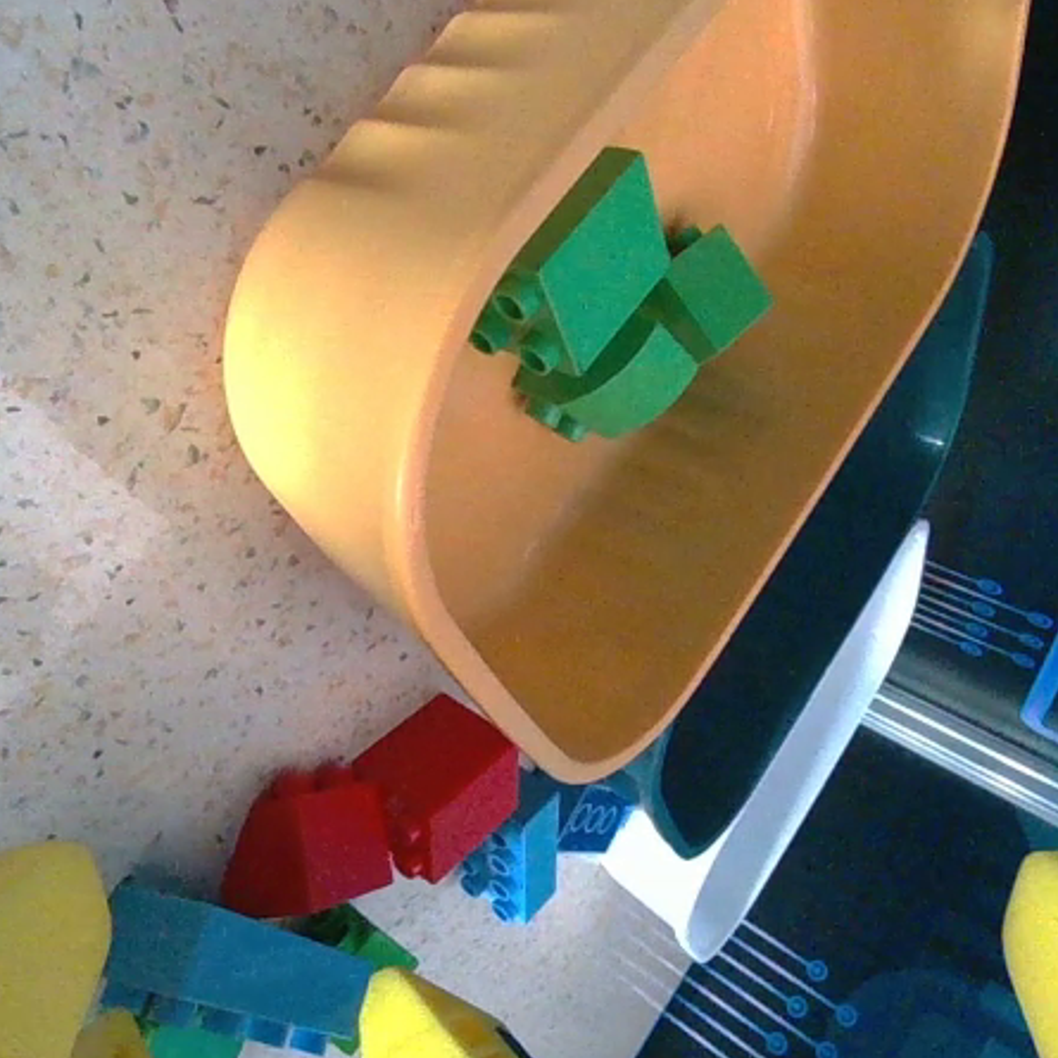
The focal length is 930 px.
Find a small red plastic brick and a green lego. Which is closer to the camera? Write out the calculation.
Small red plastic brick: pixel (448, 769), depth ~ 26.6 cm
Green lego: pixel (583, 272), depth ~ 19.5 cm
Comparison: 19.5 < 26.6
Answer: green lego
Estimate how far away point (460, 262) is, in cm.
12.5
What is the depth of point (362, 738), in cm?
26.6
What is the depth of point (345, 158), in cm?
16.4
